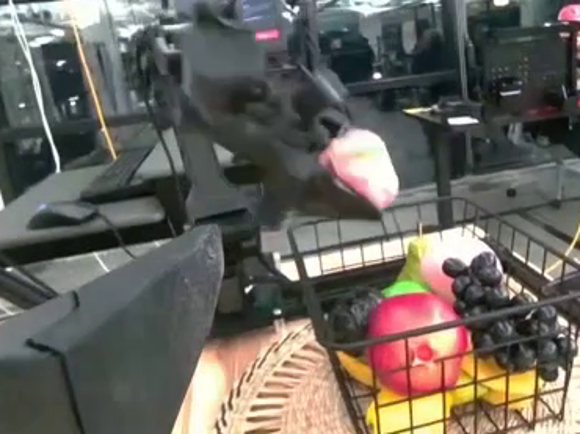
**What depth does the camera see the pink peach at (x=359, y=169) at?**
It's roughly 46.6 centimeters from the lens.

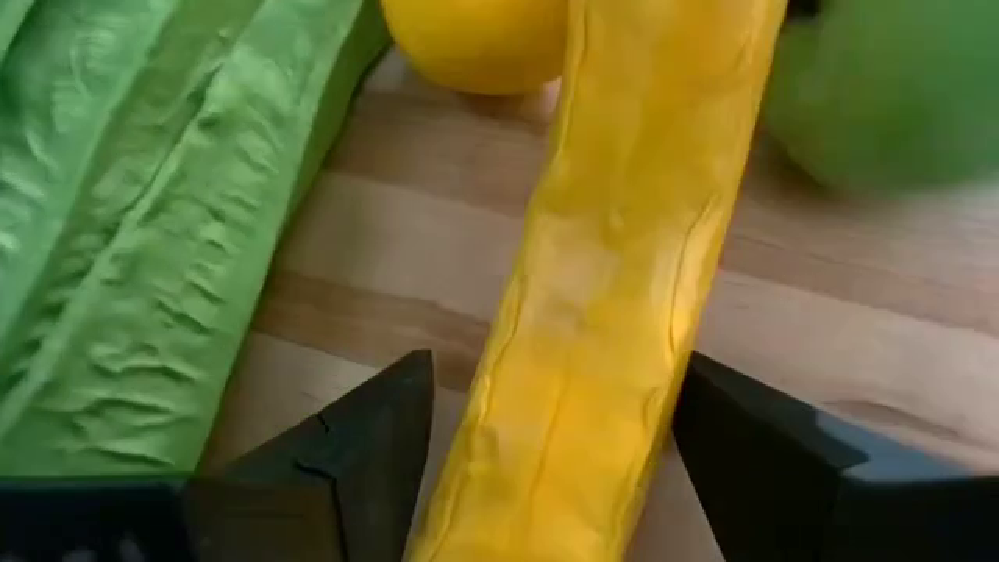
**What depth does the camera see the yellow banana at (x=626, y=267) at?**
It's roughly 8.3 centimeters from the lens.

